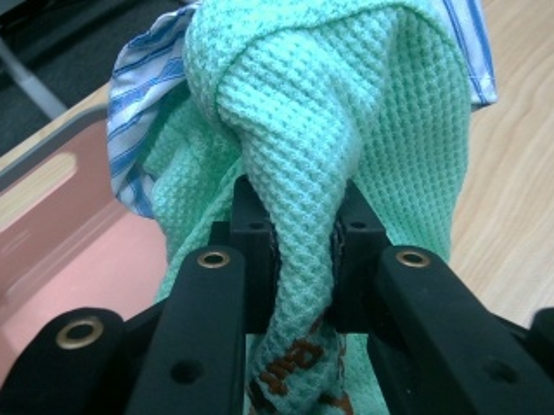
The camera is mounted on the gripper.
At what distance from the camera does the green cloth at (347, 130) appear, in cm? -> 8.6 centimetres
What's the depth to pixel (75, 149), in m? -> 0.280 metres
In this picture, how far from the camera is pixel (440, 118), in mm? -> 100 millimetres
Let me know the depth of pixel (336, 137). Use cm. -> 8.4 centimetres
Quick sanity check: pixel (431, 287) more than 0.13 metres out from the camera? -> No
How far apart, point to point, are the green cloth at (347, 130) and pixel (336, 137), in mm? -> 4 millimetres
